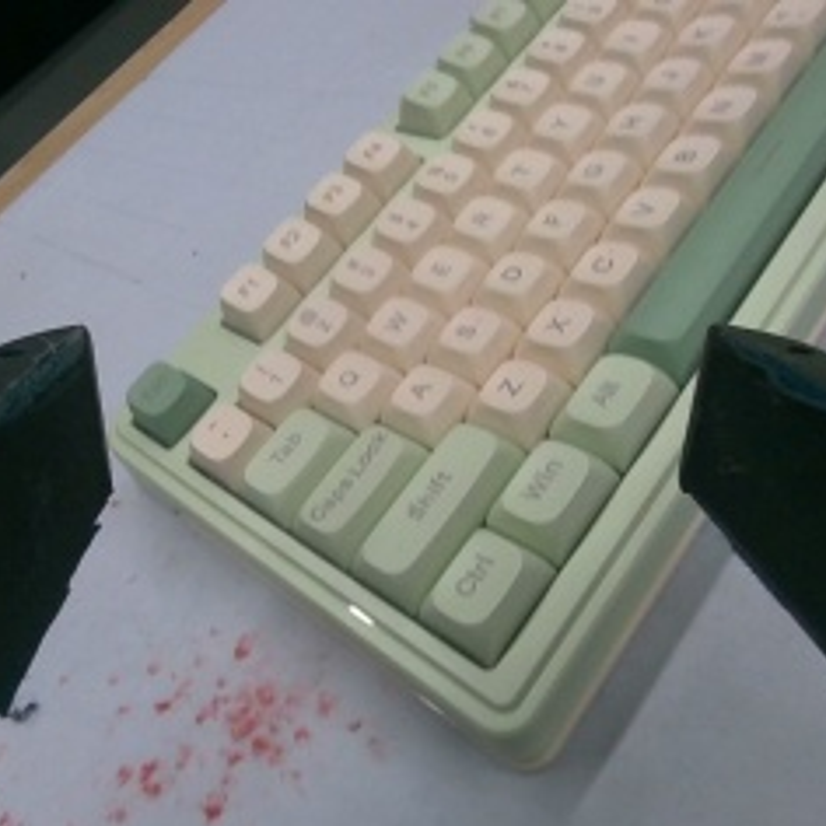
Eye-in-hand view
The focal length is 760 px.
**Someone wants to drag the keyboard near column 621, row 183 to the Ctrl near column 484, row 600. Do they drag it right or left in the picture? Return JSON.**
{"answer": "left"}

**in the picture, is the keyboard near column 621, row 183 down or up relative to the Ctrl? Return JSON.**
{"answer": "up"}

**Is the Ctrl more than 4 centimetres wide? Return JSON.**
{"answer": false}

